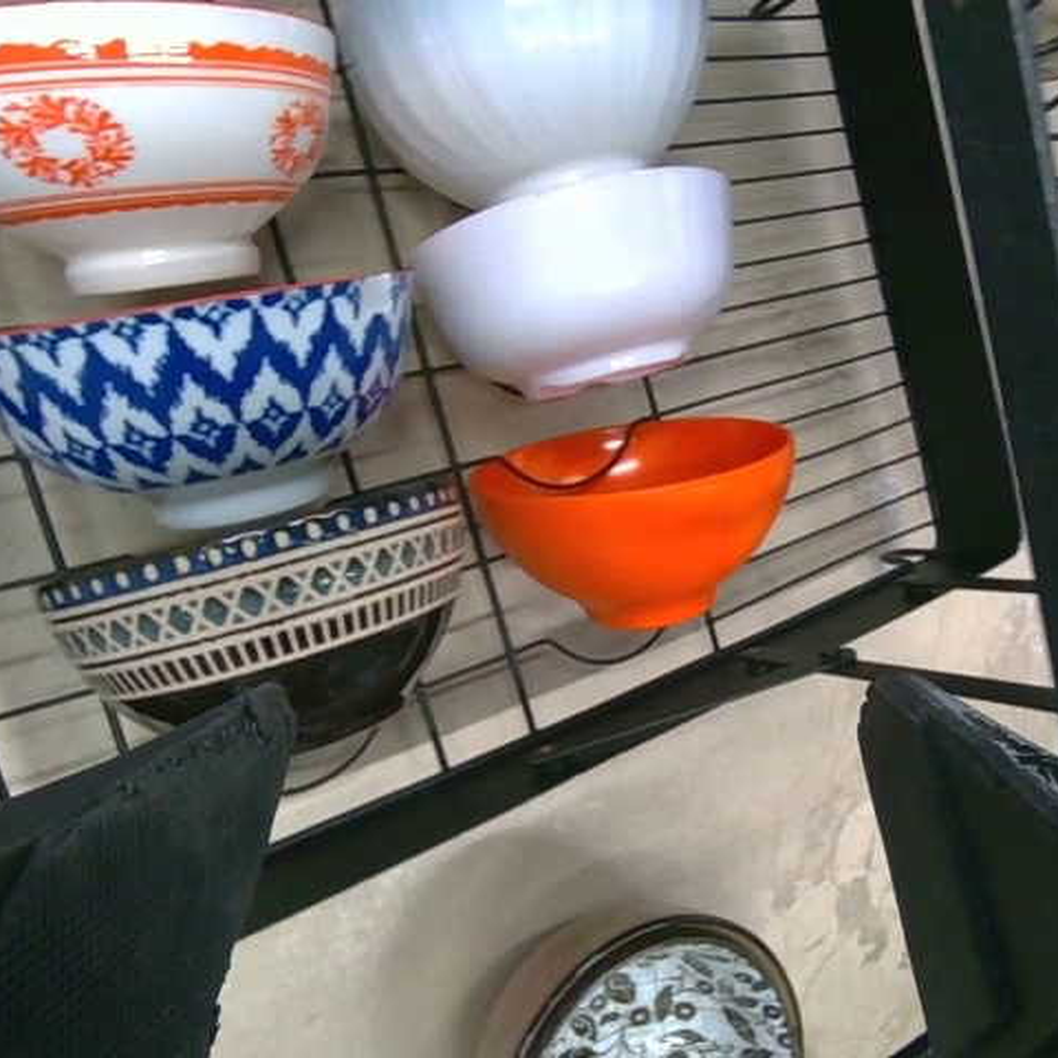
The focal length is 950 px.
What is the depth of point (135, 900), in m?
0.100
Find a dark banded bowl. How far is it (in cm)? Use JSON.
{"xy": [265, 607], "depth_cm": 21.6}
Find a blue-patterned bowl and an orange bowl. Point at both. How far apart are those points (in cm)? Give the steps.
Blue-patterned bowl: pixel (201, 384), depth ≈ 21.0 cm
Orange bowl: pixel (642, 512), depth ≈ 28.2 cm
Difference across the image ≈ 10.2 cm
Depth difference = 28.2 - 21.0 = 7.2 cm
Distance = √(difference across the image² + depth difference²) = √(10.2² + 7.2²) = 12.5 cm
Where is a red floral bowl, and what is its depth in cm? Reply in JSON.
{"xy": [102, 133], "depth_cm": 20.9}
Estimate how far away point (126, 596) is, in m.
0.212
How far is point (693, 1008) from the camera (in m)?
0.369
